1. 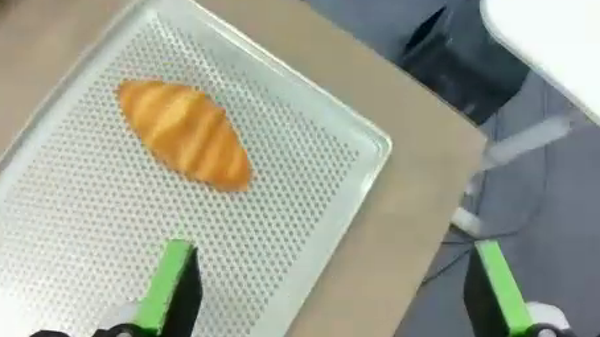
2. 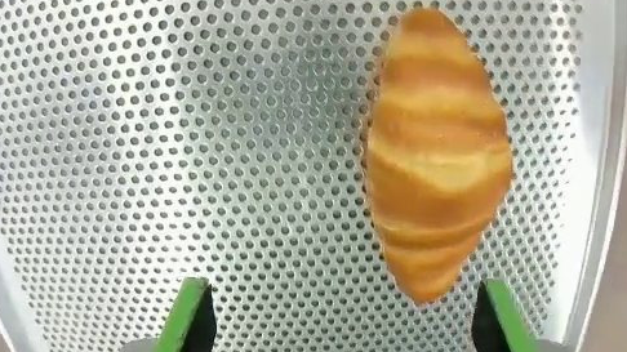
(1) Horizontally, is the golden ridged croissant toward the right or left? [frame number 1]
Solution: left
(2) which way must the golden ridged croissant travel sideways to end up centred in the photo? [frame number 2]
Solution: left
